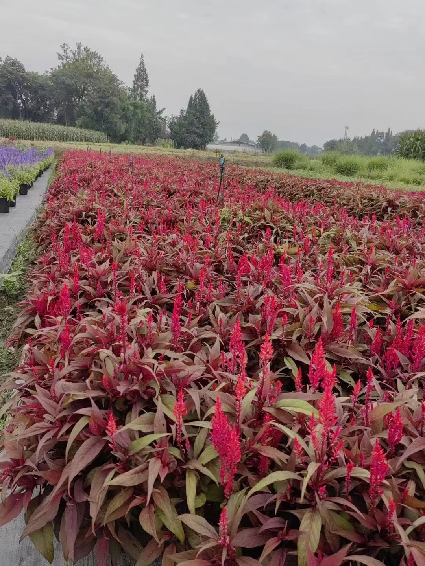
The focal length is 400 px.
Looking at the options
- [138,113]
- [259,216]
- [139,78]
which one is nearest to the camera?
[259,216]

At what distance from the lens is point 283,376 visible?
161 centimetres

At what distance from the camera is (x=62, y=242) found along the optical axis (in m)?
3.25

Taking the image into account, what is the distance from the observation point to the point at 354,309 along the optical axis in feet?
4.87

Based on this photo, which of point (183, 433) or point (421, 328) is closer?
point (183, 433)

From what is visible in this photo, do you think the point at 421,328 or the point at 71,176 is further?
the point at 71,176

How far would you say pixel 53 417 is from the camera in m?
1.16

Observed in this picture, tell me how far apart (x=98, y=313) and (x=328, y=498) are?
142 centimetres

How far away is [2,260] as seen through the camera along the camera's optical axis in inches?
173

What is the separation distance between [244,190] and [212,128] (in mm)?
58574

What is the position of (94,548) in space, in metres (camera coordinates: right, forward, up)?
(-0.36, 1.22, -0.82)

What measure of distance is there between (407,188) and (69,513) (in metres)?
9.52

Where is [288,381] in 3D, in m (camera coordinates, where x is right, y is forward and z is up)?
(0.31, 1.64, -0.41)

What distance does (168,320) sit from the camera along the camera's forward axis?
5.67ft

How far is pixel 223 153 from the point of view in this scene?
117 feet

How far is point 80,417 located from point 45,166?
16.5 metres

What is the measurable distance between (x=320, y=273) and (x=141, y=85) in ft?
262

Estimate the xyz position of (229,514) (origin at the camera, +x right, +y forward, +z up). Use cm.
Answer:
(4, 94, -55)

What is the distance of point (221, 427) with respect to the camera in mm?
839

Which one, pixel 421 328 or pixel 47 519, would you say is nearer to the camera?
pixel 47 519

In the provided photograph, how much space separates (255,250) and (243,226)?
849 mm

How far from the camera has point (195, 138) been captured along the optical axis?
57.8m

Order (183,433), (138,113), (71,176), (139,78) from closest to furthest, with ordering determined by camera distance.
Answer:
1. (183,433)
2. (71,176)
3. (138,113)
4. (139,78)
